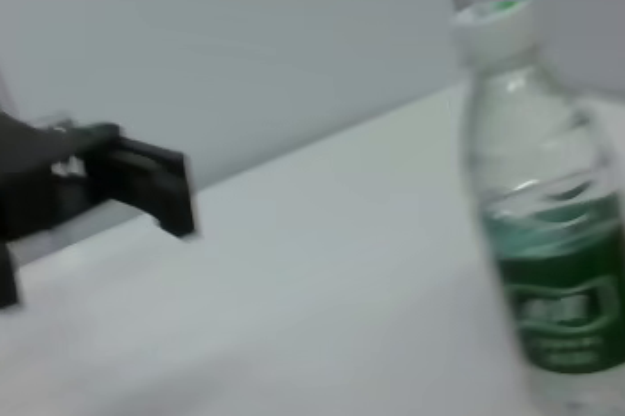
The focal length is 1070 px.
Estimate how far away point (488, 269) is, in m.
0.617
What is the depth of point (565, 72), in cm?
87.6
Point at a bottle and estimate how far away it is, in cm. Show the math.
Pixel: (538, 166)
Edges: (484, 236), (620, 194)
Size in the image = sqrt((620 - 484)^2 + (236 - 194)^2) = 142 px
Actual size ≈ 5.6 cm
Distance from the camera = focal length * actual size / size in the image = 1070 * 5.6 / 142 = 42.2 cm
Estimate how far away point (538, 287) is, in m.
0.435
